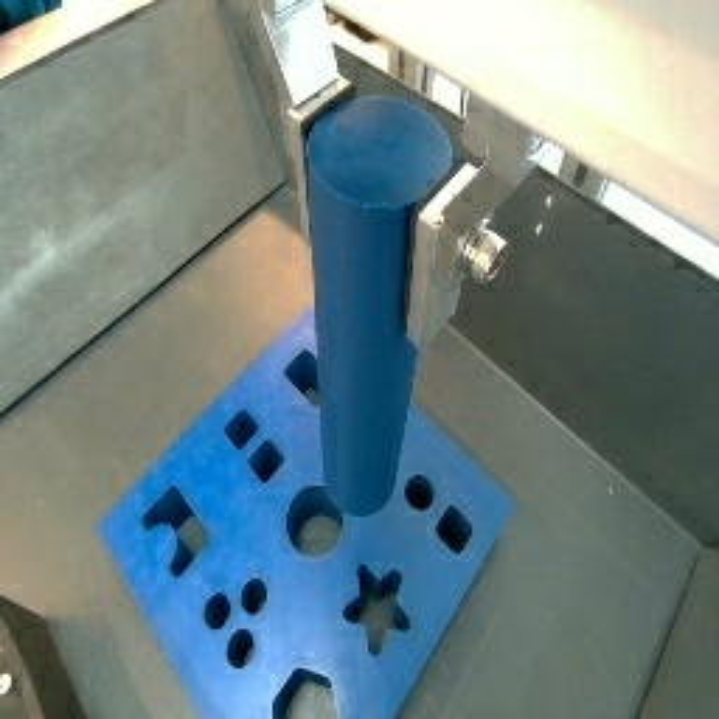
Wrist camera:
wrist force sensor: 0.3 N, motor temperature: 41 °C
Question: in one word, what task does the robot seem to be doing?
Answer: insertion

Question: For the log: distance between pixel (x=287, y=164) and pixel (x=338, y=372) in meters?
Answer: 0.469 m.

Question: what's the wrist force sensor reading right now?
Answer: 0.3 N

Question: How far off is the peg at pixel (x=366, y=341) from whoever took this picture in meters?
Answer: 0.140 m.

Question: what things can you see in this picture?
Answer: a blue cylinder held in metal gripper jaws, a blue board with shaped holes, and grey metal-looking panels around them.

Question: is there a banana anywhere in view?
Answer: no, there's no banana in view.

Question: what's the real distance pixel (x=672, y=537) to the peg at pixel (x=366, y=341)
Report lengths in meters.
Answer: 0.376 m.

